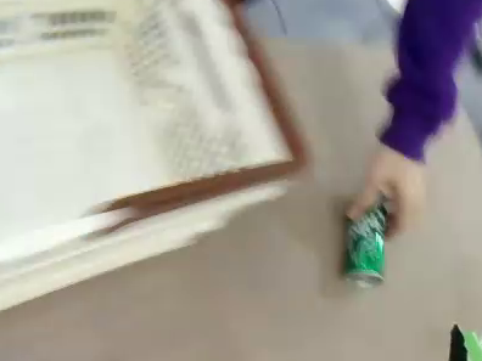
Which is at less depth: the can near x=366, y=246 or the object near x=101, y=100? The object near x=101, y=100.
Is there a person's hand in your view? Yes, a person's hand is in view.
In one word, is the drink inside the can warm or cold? Unknown
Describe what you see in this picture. A blurry view shows a hand in a purple sleeve holding a green can on a beige surface, next to a large flat object with a brown edge and printed pages or panels.
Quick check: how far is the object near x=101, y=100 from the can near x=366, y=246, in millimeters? 355 millimeters.
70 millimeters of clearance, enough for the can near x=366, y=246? Yes.
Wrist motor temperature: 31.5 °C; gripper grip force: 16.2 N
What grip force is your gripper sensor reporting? My gripper sensor is reporting a grip force of 16.2 N.
